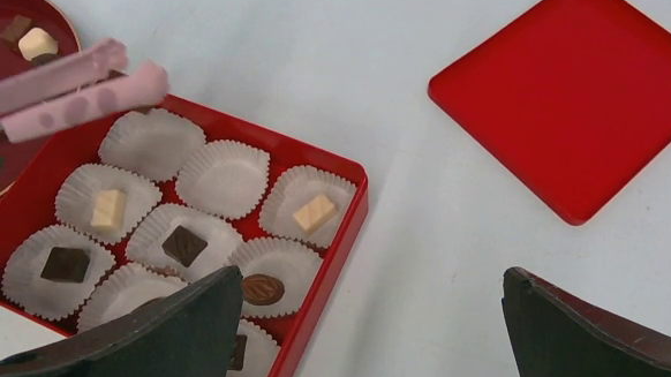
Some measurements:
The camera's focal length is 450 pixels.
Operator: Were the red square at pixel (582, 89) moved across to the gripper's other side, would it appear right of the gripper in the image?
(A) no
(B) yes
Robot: (A)
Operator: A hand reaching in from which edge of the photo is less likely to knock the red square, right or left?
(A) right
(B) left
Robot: (B)
